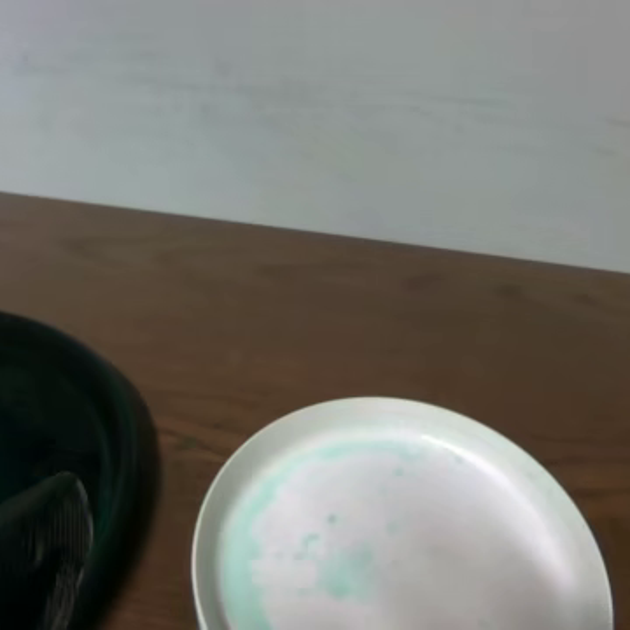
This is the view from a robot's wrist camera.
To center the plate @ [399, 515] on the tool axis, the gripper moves 2.0 centimetres right and 14.4 centimetres down.
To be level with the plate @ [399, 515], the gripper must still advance 14.9 centimetres.
